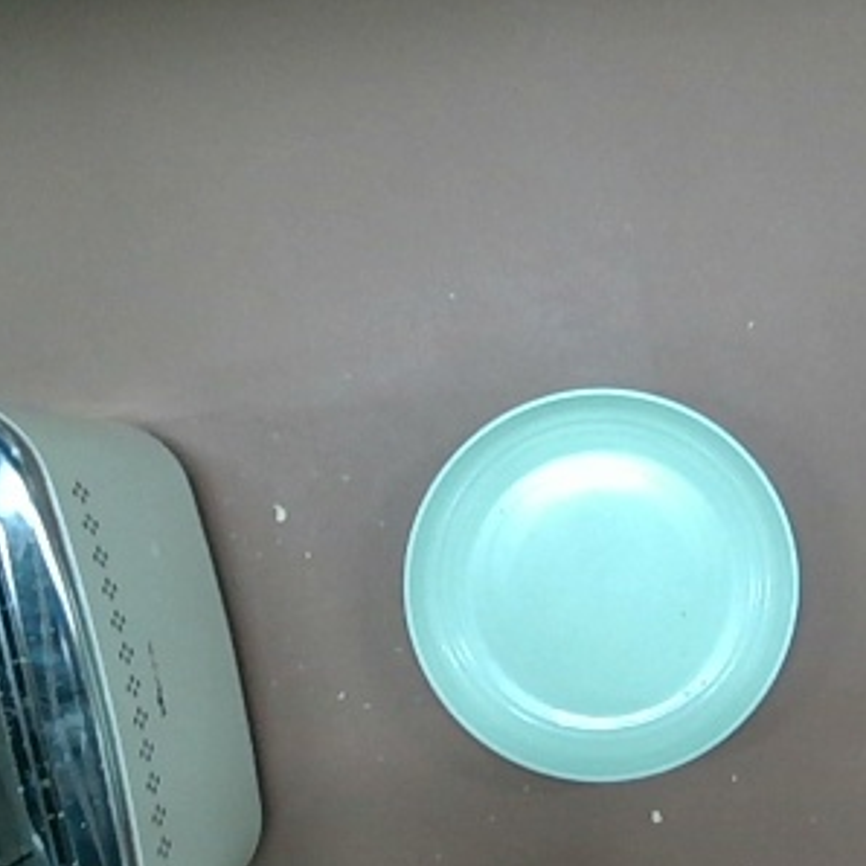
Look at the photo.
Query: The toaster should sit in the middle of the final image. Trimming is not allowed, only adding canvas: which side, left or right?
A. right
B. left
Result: B. left
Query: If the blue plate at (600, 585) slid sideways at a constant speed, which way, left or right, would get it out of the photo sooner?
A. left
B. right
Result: B. right
